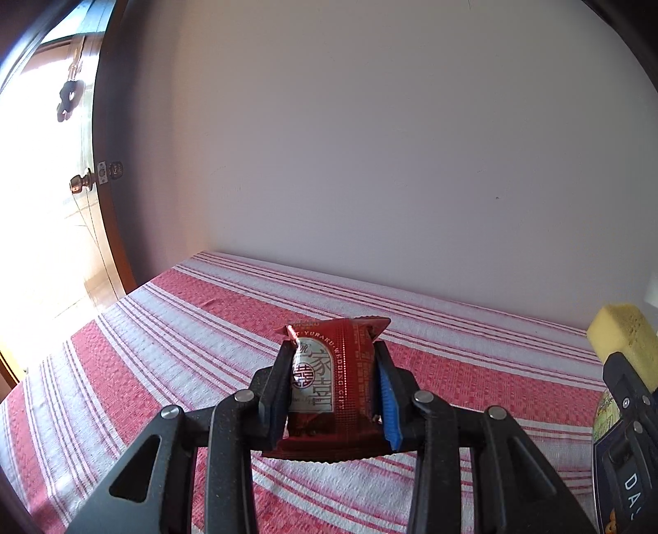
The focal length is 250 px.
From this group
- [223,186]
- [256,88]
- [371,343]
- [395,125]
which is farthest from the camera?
[223,186]

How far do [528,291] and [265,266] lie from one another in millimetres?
398

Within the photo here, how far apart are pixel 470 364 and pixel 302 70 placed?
16.02 inches

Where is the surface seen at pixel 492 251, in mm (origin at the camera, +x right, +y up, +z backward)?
(205, 38, -272)

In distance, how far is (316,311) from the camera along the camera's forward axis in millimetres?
291

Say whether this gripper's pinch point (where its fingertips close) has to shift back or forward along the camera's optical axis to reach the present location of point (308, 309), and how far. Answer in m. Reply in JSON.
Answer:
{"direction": "forward", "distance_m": 0.166}

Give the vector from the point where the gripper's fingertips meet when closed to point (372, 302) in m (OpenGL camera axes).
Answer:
(0.052, 0.008, -0.179)

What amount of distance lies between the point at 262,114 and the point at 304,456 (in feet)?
1.29

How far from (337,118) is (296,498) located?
37.7cm

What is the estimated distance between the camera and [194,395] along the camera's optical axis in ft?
0.58

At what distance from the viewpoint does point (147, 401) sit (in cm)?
16.0

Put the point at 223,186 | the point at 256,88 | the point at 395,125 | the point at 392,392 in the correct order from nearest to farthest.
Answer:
the point at 392,392
the point at 395,125
the point at 256,88
the point at 223,186

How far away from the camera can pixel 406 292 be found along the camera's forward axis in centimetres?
33.1

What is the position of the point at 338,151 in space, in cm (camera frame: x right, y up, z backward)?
(1.0, 16.7, -29.4)

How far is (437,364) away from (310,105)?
0.34 meters

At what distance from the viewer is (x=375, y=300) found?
12.41 inches

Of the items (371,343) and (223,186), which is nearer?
(371,343)

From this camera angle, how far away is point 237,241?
433mm

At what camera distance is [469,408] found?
0.550 ft

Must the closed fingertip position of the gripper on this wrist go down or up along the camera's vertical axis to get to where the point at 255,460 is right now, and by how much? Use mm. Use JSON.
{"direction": "down", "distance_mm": 86}

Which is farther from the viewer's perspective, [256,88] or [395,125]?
[256,88]

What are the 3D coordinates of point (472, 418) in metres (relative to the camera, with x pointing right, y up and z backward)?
(0.049, -0.048, -0.068)

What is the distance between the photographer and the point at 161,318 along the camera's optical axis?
264 mm

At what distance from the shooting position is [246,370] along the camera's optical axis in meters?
0.21

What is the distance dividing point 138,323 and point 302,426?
0.29 metres

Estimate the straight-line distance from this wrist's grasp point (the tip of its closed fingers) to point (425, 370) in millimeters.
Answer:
127

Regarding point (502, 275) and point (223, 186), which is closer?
point (502, 275)
